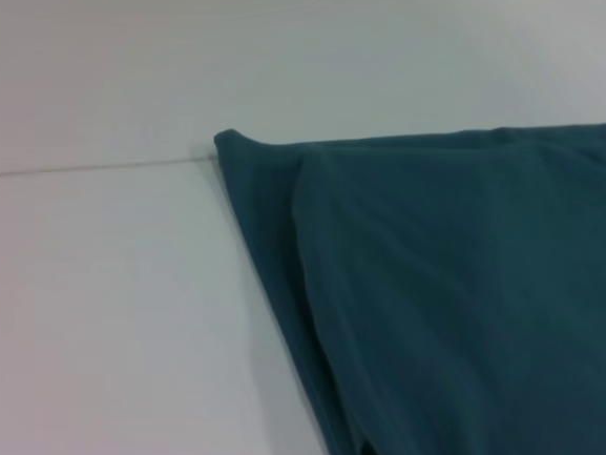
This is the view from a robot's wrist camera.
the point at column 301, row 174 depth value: 13.4 in.
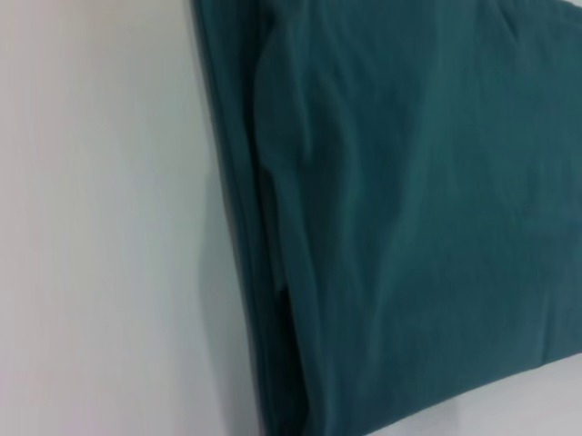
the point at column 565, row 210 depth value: 13.5 in.
